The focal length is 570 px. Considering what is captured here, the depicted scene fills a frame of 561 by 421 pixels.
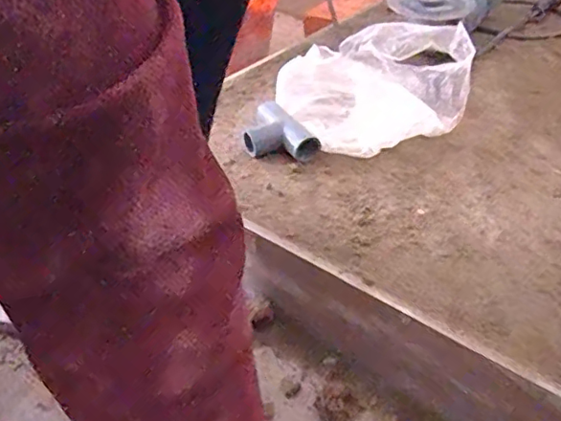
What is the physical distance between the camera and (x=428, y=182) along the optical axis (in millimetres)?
509

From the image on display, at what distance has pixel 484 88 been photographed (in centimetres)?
66.8

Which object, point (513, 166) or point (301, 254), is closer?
point (301, 254)

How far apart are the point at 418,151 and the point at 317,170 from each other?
10.4 cm

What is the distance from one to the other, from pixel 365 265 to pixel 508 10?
57.0cm

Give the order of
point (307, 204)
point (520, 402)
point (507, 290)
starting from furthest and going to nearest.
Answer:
1. point (307, 204)
2. point (507, 290)
3. point (520, 402)

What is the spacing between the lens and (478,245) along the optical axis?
0.443 metres

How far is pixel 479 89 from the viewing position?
2.188ft

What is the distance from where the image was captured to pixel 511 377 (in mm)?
361

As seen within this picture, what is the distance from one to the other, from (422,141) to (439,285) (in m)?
0.197

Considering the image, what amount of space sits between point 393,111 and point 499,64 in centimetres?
24.5

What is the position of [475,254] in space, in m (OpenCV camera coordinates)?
(0.149, 0.033, 0.436)

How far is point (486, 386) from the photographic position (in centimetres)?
37.9

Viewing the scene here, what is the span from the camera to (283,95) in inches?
23.78

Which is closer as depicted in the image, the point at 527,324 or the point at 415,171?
the point at 527,324

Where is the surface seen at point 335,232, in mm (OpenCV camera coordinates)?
(45, 18, 464)

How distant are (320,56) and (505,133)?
0.210m

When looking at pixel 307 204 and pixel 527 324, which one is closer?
pixel 527 324

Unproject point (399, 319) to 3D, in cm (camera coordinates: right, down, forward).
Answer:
(8.4, 7.7, 40.2)

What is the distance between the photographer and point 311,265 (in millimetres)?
440

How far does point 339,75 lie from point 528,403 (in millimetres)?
372

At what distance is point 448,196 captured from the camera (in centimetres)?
49.2

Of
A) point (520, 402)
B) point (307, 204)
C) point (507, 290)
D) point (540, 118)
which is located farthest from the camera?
point (540, 118)
